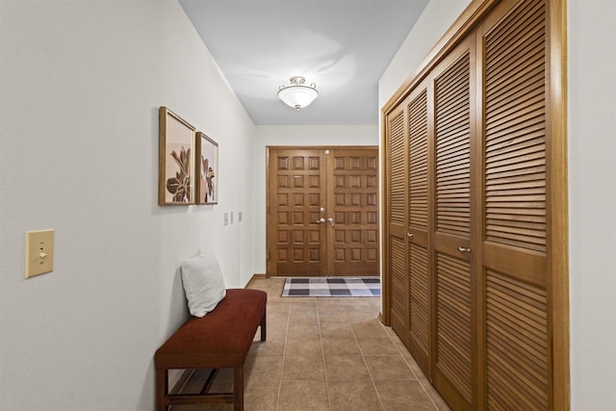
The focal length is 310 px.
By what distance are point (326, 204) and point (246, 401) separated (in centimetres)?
348

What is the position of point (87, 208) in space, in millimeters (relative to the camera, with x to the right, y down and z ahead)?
(-800, 10, 1112)

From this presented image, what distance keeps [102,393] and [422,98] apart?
2.40 metres

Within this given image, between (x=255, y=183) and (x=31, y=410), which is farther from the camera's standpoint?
(x=255, y=183)

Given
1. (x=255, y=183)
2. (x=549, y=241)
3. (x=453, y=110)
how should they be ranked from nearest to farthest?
1. (x=549, y=241)
2. (x=453, y=110)
3. (x=255, y=183)

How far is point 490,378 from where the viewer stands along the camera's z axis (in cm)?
139

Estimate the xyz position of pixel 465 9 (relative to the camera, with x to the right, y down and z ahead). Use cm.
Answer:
(79, -99, 155)

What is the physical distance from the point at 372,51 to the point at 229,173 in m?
1.89

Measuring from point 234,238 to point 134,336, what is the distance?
221 centimetres

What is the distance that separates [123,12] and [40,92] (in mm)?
666

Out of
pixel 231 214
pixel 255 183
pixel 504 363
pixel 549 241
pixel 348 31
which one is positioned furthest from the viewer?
pixel 255 183

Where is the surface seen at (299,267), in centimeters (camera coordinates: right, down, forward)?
(-13, 102, 506)

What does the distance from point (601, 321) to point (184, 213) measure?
81.2 inches

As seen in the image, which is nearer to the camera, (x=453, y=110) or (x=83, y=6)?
(x=83, y=6)

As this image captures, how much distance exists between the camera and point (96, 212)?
3.83 ft

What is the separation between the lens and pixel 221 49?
2.54 m

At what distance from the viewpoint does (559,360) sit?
38.4 inches

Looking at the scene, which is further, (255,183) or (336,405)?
(255,183)

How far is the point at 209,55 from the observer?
2.58m

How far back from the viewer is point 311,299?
3842 mm

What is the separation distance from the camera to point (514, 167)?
1.23 m

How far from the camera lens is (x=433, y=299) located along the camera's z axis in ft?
6.40

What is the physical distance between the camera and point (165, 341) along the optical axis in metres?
1.75
